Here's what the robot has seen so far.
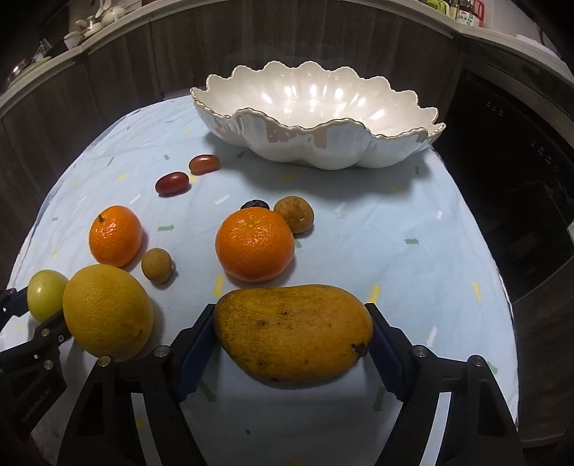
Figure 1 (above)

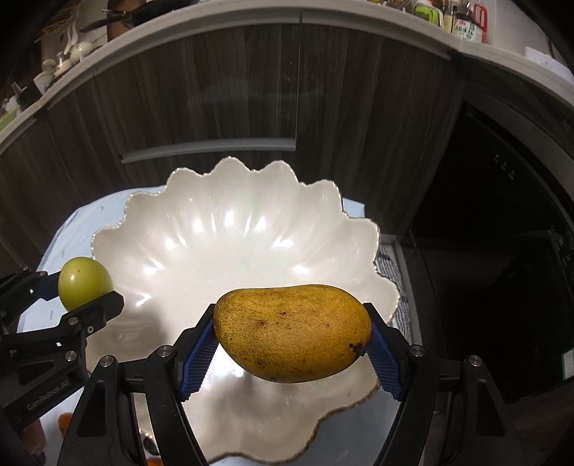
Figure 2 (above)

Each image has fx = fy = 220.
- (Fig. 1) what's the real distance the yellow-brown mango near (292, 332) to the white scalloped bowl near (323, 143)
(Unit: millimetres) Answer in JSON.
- {"result_mm": 119}
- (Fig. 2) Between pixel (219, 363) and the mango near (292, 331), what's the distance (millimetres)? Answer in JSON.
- {"result_mm": 121}
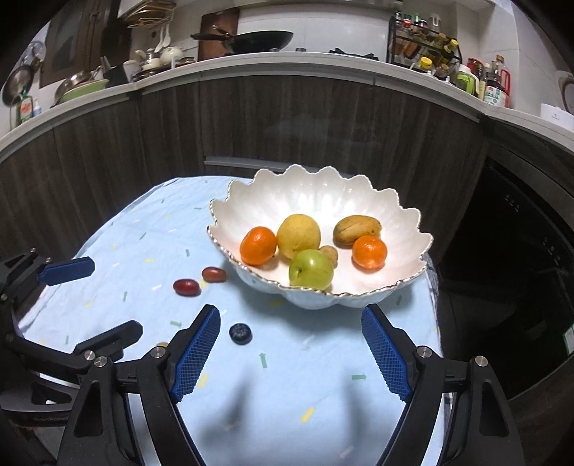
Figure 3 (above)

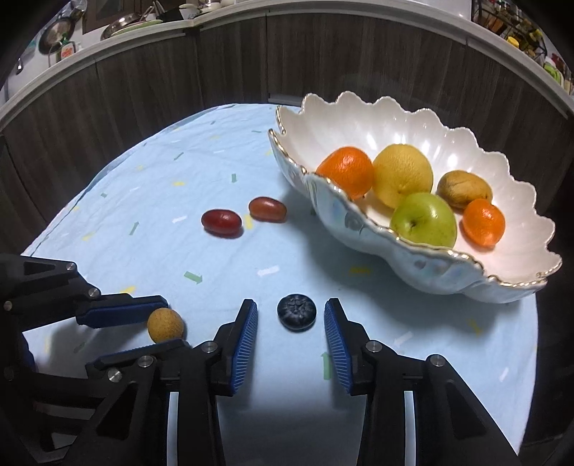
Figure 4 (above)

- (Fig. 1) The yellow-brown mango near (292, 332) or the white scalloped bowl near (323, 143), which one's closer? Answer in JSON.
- {"result": "yellow-brown mango"}
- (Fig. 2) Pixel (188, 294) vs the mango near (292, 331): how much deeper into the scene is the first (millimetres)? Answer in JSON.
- {"result_mm": 121}
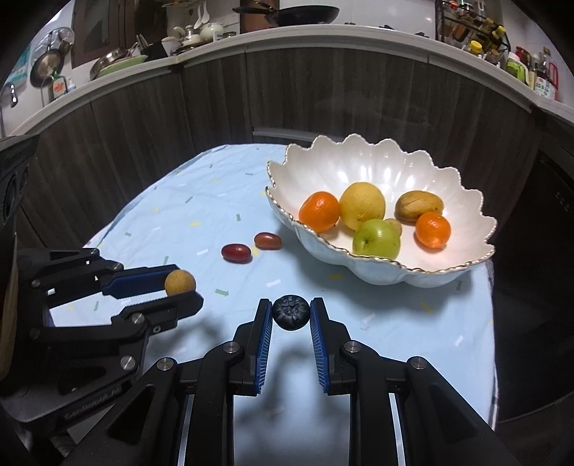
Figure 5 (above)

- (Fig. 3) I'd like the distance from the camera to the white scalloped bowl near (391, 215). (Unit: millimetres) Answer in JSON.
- {"result_mm": 316}
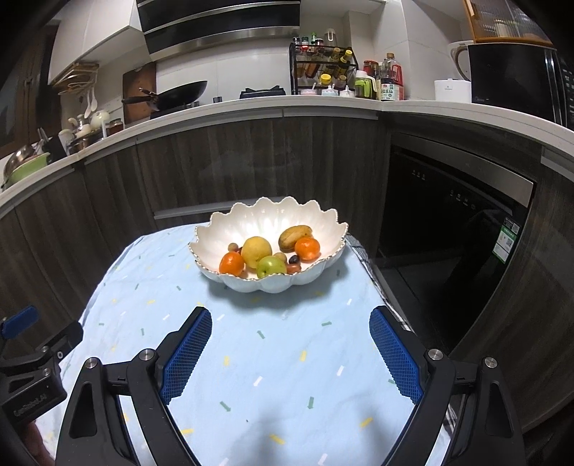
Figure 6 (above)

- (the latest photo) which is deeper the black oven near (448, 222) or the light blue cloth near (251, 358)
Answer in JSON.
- {"result": "black oven"}
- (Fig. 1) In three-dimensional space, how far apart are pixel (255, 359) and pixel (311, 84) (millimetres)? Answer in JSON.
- {"result_mm": 376}
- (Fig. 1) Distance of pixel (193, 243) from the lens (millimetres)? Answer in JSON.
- {"result_mm": 150}
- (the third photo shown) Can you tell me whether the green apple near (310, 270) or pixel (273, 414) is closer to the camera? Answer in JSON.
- {"result": "pixel (273, 414)"}
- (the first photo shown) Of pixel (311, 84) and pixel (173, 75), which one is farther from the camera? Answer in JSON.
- {"result": "pixel (173, 75)"}
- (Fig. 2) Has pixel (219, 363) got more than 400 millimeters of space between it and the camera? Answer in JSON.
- {"result": false}
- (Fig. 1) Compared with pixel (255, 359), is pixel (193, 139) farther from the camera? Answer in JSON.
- {"result": true}
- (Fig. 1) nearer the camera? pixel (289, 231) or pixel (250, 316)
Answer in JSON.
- {"result": "pixel (250, 316)"}
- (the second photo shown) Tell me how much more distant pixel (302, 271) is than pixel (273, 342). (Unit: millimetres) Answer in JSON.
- {"result_mm": 132}
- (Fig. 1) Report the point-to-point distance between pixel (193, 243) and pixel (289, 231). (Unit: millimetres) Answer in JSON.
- {"result_mm": 74}
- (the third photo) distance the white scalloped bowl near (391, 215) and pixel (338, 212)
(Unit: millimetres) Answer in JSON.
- {"result_mm": 93}
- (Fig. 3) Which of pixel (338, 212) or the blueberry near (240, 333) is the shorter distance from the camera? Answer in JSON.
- {"result": "blueberry near (240, 333)"}
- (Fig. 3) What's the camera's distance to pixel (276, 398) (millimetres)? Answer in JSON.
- {"result_mm": 159}
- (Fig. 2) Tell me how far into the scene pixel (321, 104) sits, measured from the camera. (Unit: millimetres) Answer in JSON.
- {"result_mm": 439}
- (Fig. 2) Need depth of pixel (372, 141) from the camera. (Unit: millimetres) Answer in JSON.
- {"result_mm": 502}
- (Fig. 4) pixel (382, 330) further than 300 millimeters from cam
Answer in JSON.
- {"result": false}
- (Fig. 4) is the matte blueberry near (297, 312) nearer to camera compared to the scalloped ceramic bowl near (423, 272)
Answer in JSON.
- {"result": false}
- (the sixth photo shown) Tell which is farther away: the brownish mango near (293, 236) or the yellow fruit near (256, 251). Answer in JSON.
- {"result": "brownish mango"}
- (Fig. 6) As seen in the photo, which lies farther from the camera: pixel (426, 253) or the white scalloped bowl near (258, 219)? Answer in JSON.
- {"result": "pixel (426, 253)"}
